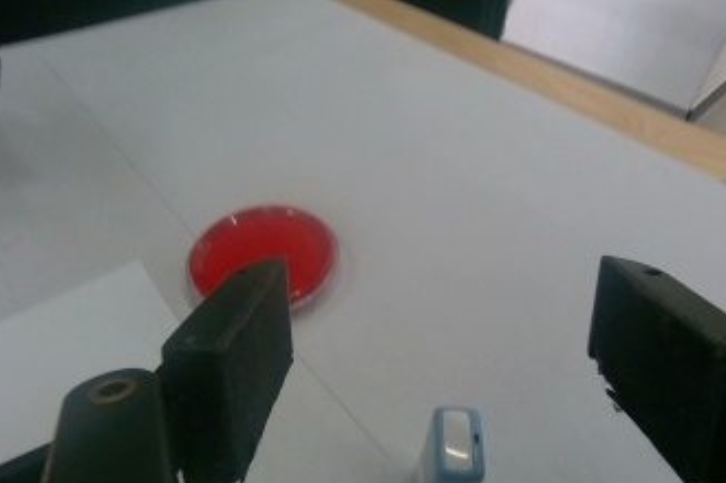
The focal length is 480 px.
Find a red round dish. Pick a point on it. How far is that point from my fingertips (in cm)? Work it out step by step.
Where the fingertips would meet: at (436, 289), depth ≈ 11.2 cm
Red round dish: at (268, 232), depth ≈ 26.9 cm
Forward = object depth - fingertip depth = 26.9 - 11.2 = 15.7 cm
Right of the fingertips ≈ -8.2 cm
Down from the fingertips ≈ -2.3 cm
Straight-line distance = sqrt(forward^2 + right^2 + down^2) = sqrt(15.7^2 + (-8.2)^2 + (-2.3)^2) = 17.9 cm
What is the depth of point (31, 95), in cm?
38.8
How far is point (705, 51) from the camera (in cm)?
136.3
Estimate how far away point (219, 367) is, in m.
0.067
